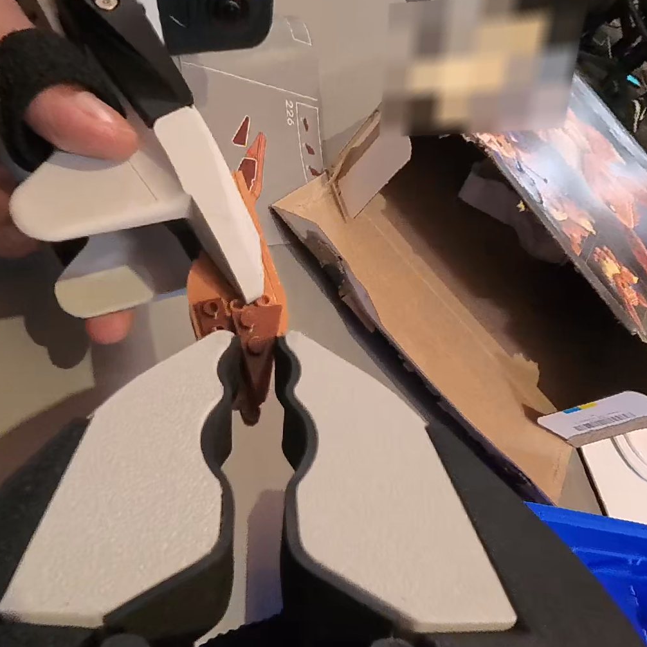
[request] Which of the two, pixel x=285, y=341 or pixel x=83, y=390, is further from the camera?
[reply] Pixel x=83, y=390 sits farther back.
[request] Of pixel x=31, y=91 and pixel x=189, y=583, is the latter farther from the camera? Yes or no?
[reply] no
[request] How far is pixel x=604, y=132 located from pixel x=285, y=341?
[reply] It comes to 46.8 cm.
[request] What distance is pixel x=604, y=132 from the camera at?
[reply] Its depth is about 49.0 cm.
[request] Measure pixel x=83, y=390 to pixel x=31, y=91, straight line.
[reply] 11.9 cm or so.
